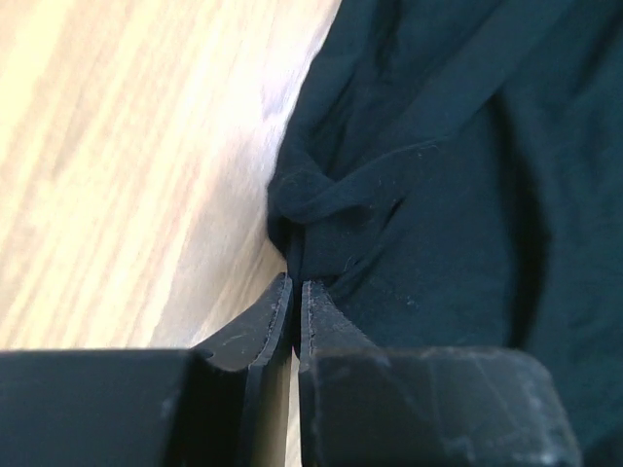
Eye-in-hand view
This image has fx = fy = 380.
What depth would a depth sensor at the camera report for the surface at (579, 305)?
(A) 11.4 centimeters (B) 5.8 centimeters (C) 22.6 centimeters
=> (C)
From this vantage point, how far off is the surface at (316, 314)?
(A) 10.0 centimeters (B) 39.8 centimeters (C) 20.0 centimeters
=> (A)
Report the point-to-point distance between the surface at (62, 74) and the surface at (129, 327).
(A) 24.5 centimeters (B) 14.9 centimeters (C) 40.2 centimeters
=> (B)
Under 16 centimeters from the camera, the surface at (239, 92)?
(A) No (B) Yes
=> (A)
